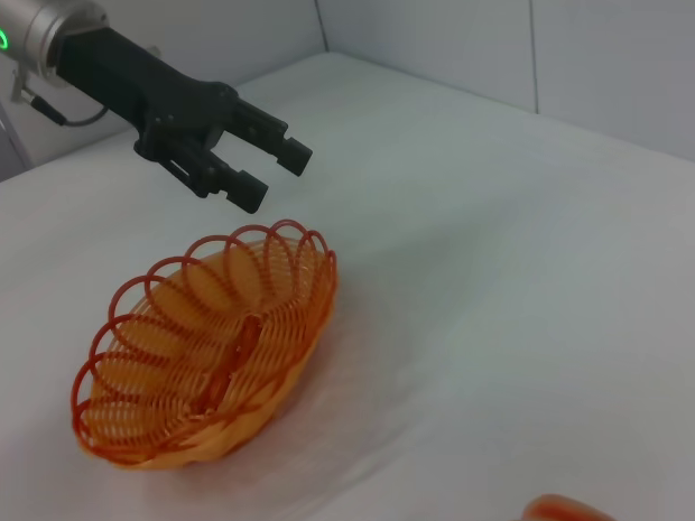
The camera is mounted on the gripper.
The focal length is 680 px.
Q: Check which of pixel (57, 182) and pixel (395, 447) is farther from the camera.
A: pixel (57, 182)
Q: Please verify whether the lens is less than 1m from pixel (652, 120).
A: yes
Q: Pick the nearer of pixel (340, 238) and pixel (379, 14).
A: pixel (340, 238)
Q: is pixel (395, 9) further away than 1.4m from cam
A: no
